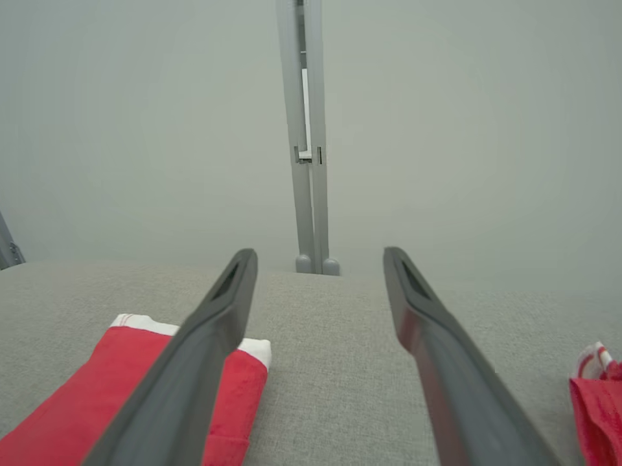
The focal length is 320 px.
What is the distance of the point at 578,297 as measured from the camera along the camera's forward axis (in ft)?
1.275

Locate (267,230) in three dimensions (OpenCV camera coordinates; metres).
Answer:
(-0.104, -0.005, 0.781)

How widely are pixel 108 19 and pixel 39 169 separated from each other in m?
0.481

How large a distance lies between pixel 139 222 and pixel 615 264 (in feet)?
3.614

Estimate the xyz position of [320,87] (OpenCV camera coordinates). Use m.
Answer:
(0.019, -0.282, 0.615)

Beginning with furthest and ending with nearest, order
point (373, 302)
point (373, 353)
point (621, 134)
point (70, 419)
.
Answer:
point (621, 134) → point (373, 302) → point (373, 353) → point (70, 419)

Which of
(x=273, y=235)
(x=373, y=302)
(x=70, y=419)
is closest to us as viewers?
(x=70, y=419)

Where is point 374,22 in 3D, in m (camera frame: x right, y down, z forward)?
(0.111, -0.368, 0.551)

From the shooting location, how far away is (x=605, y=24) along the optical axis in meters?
0.477

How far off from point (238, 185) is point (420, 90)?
17.03 inches

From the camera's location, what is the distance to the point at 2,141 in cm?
85.8

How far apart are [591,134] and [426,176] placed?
0.282m

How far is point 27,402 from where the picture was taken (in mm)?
274

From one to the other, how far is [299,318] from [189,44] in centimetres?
60.5

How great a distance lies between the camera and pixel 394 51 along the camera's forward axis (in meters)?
0.562

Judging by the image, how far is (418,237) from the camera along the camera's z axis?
2.265 feet

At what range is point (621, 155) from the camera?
54.3 centimetres

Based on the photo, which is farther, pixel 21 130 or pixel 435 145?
pixel 21 130

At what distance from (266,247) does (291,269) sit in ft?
0.278

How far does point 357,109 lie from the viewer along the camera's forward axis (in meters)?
0.614

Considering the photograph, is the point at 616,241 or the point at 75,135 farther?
the point at 75,135

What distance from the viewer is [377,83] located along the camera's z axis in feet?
1.930

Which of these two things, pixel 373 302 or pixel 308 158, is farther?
pixel 308 158
